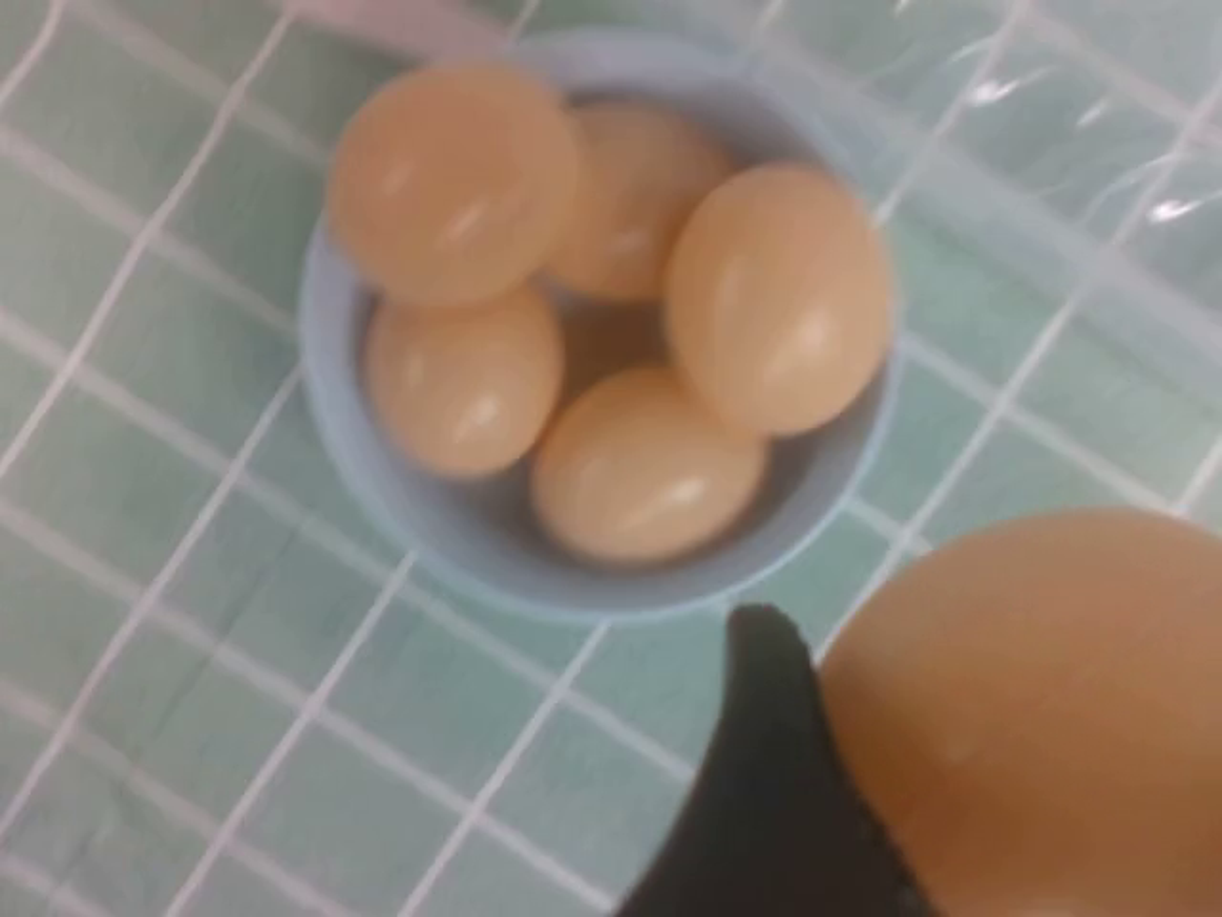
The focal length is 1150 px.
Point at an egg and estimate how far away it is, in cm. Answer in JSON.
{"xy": [778, 281], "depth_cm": 21.2}
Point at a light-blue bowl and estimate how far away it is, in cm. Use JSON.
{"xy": [472, 533], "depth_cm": 25.5}
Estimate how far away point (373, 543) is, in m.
0.284
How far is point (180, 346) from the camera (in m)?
0.283
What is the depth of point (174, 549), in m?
0.287
